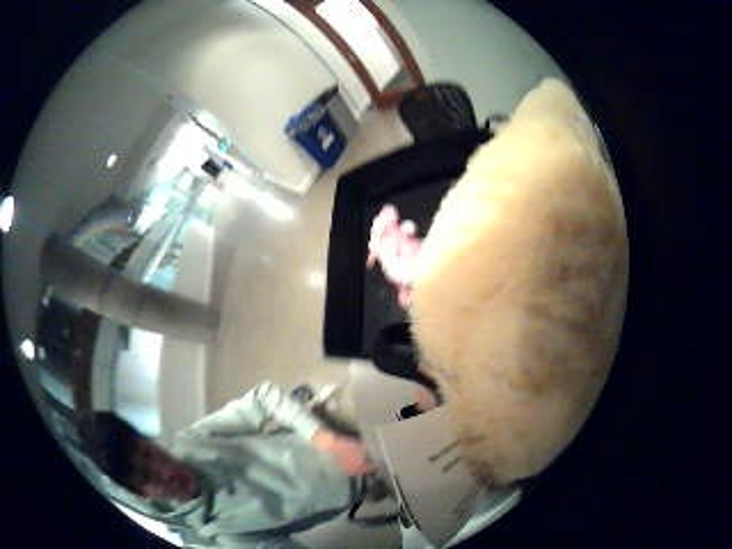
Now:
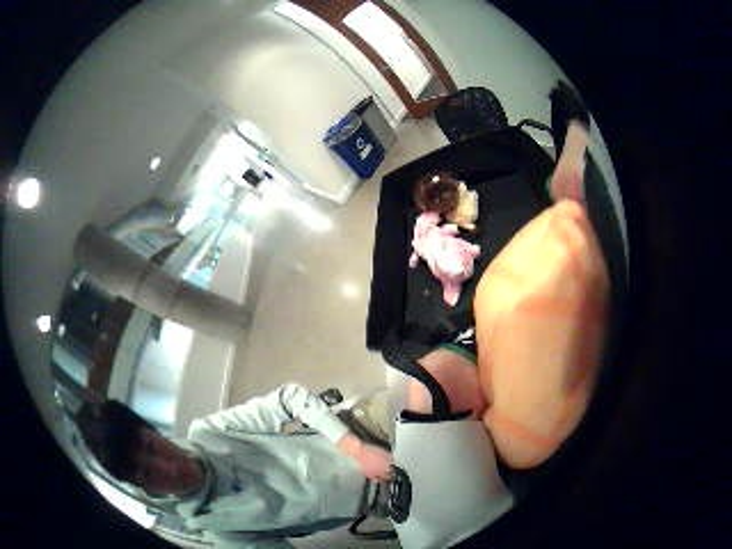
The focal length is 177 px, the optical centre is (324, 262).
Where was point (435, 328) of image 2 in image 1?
[394, 329]
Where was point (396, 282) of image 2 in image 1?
[354, 282]
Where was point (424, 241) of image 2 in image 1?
[380, 242]
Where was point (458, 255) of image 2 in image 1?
[413, 259]
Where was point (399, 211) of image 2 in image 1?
[354, 213]
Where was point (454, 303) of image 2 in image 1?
[406, 307]
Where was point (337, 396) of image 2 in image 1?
[308, 393]
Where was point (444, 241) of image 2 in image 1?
[401, 243]
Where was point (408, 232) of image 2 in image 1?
[364, 235]
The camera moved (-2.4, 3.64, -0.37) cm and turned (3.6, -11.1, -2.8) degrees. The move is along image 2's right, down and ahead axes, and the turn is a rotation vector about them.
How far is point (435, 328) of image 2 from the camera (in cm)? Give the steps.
Match in image 1: (394, 329)
Lens distortion: too large to triangulate
Depth by eye: about 27.4 cm
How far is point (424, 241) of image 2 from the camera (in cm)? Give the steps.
Match in image 1: (380, 242)
Lens distortion: too large to triangulate
Depth by eye: about 32.1 cm
